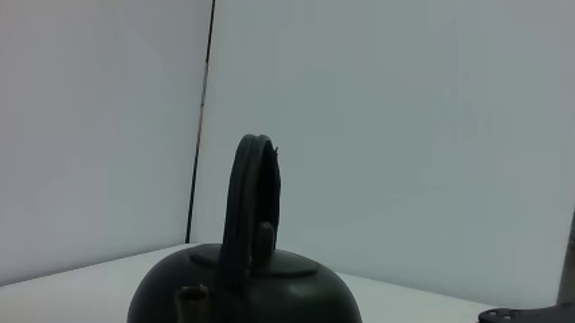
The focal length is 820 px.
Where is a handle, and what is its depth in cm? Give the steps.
Position in the image: (254, 178)
Edges: (241, 288), (264, 136)
Size in the image = sqrt((264 - 241)^2 + (288 - 136)^2) = 154 px
Physical size: about 8.3 cm
Depth = focal length * physical size / size in the image = 820 * 8.3 / 154 = 44.2 cm
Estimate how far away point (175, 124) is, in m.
0.877
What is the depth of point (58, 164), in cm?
72.0
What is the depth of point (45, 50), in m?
0.674
